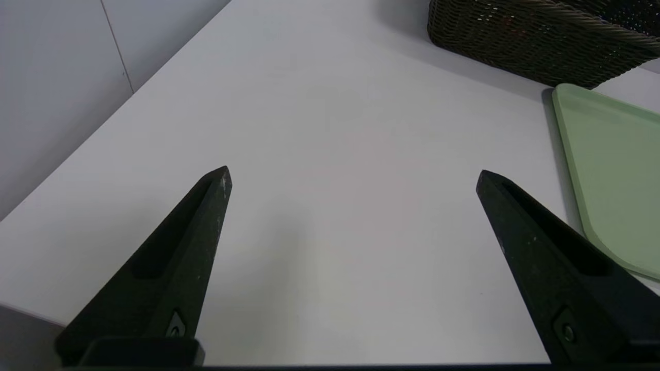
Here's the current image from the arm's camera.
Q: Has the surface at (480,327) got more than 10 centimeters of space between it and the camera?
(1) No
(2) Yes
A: 2
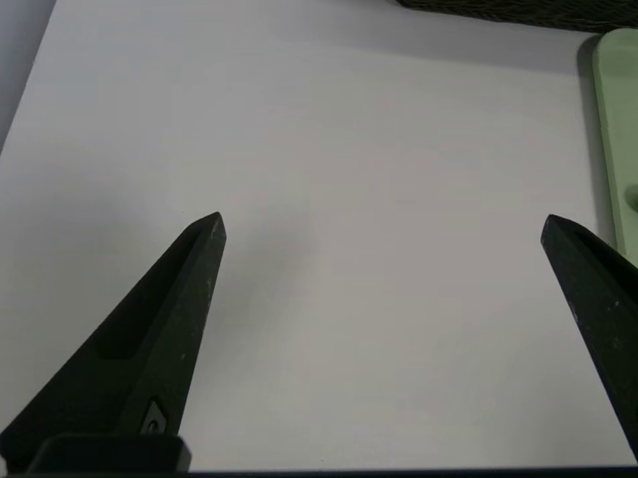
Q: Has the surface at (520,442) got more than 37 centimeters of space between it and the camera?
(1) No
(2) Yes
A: 1
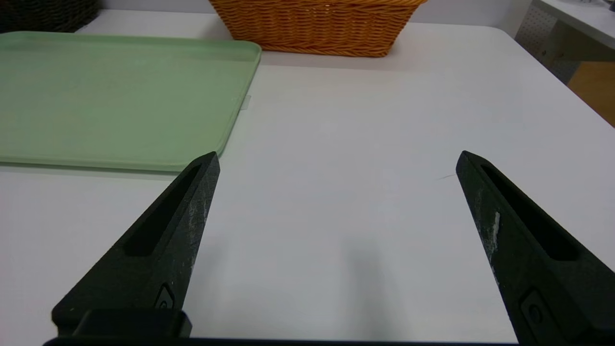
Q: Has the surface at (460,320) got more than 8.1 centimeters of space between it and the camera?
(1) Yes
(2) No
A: 1
